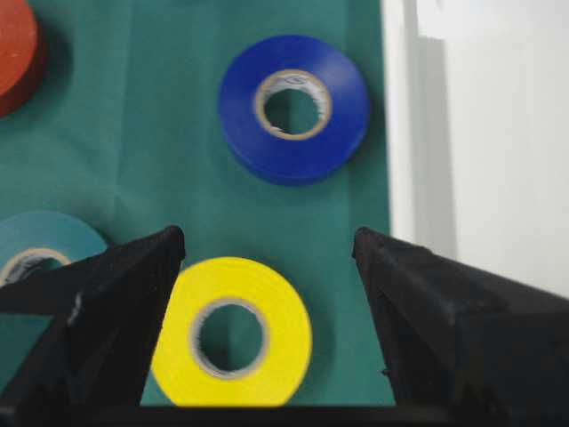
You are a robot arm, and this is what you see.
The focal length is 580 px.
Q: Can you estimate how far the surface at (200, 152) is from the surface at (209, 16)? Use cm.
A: 7.7 cm
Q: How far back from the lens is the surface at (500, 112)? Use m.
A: 0.304 m
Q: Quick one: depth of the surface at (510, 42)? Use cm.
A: 31.1 cm
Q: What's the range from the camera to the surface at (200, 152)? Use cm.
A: 29.7 cm
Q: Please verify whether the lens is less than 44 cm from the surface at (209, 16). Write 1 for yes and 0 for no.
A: 1
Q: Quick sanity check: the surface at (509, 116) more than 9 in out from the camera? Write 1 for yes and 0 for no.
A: 1
